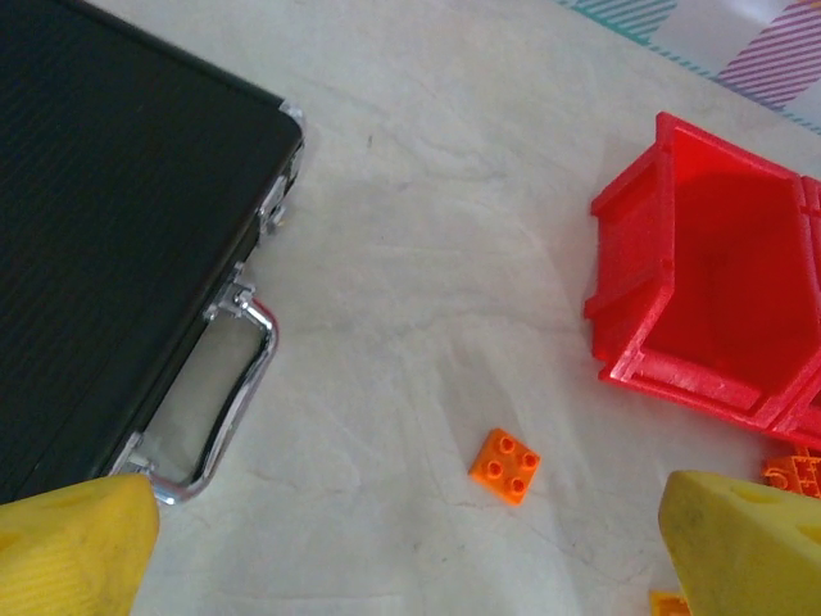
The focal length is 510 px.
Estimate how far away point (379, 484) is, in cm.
26.8
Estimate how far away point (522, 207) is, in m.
0.374
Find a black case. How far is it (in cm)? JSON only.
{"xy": [144, 157], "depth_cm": 23.3}
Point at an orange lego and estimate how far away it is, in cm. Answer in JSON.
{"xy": [506, 465], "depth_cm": 28.2}
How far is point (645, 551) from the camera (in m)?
0.298
